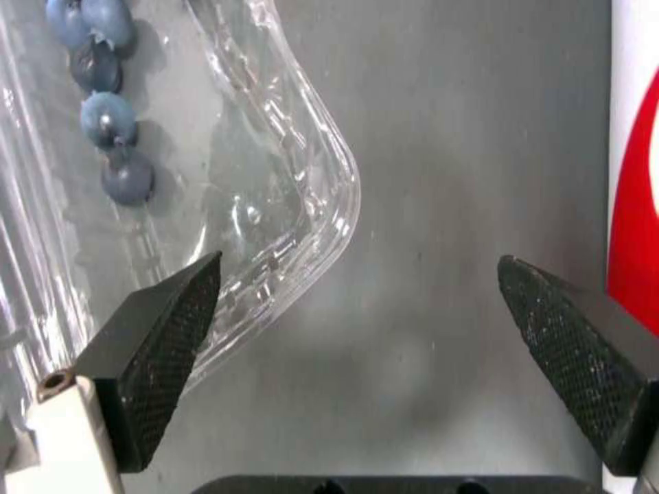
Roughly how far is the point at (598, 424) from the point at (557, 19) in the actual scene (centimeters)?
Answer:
around 16.6 cm
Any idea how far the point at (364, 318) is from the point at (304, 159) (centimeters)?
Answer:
around 6.2 cm
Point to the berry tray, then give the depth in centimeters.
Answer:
(226, 192), 15.2 cm
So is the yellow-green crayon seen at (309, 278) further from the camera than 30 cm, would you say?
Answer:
no yellow-green crayon in this image
